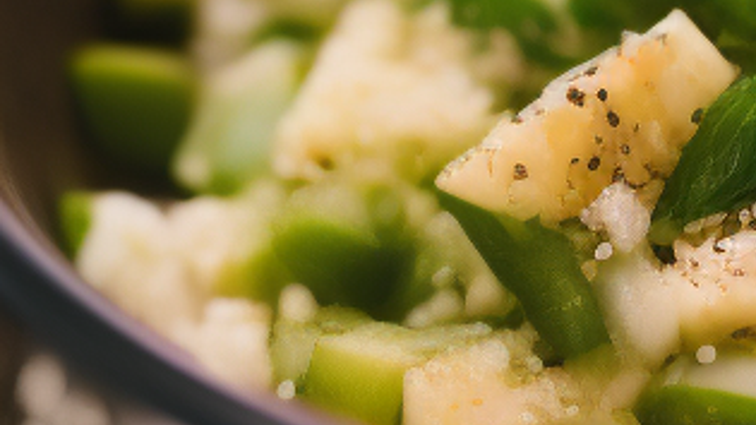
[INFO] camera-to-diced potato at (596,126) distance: 18 cm
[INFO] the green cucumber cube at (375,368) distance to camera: 18 cm
